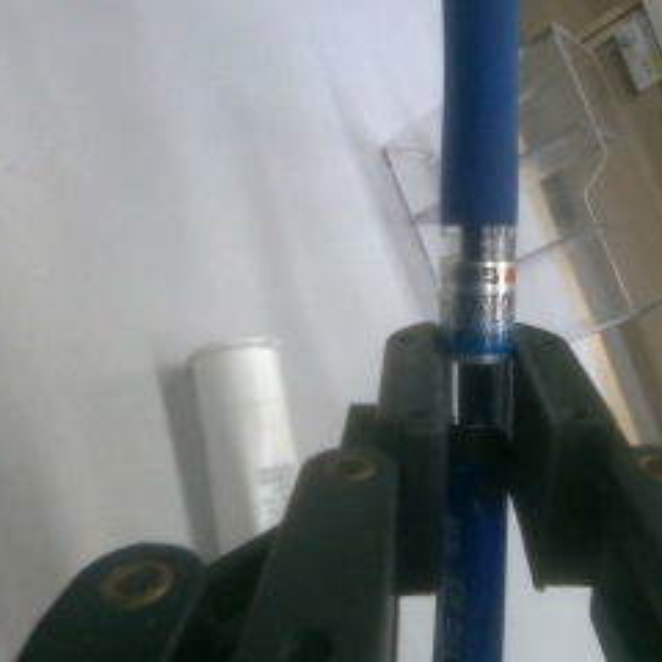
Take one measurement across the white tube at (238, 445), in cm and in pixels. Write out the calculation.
Physical size ≈ 2.2 cm
Opposite edges: (209, 450), (291, 437)
Size in pixels = √((291 - 209)² + (450 - 437)²) = 83 px
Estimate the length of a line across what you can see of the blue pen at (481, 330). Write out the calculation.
Physical size ≈ 1.1 cm
Opposite edges: (442, 330), (511, 331)
Size in pixels = √((511 - 442)² + (331 - 330)²) = 69 px
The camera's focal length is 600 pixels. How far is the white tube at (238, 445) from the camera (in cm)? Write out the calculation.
Distance = focal length × physical size / size in pixels = 600 × 2.2 / 83 = 15.9 cm
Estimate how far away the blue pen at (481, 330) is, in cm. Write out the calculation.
Distance = focal length × physical size / size in pixels = 600 × 1.1 / 69 = 9.6 cm
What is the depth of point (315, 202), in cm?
25.1
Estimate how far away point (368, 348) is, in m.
0.244
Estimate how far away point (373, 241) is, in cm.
27.3
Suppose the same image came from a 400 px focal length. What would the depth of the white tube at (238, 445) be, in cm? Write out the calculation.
Distance = focal length × physical size / size in pixels = 400 × 2.2 / 83 = 10.6 cm
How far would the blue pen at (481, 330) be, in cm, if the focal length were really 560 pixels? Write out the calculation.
Distance = focal length × physical size / size in pixels = 560 × 1.1 / 69 = 8.9 cm
